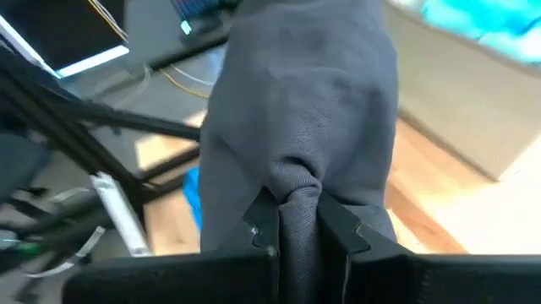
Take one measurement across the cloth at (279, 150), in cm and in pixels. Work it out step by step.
Physical size ≈ 8.9 cm
Opposite edges: (201, 149), (390, 153)
Apparent size = √((390 − 201)² + (153 − 149)²) = 189 px
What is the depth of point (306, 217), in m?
0.08
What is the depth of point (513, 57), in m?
0.28
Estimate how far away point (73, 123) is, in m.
0.37
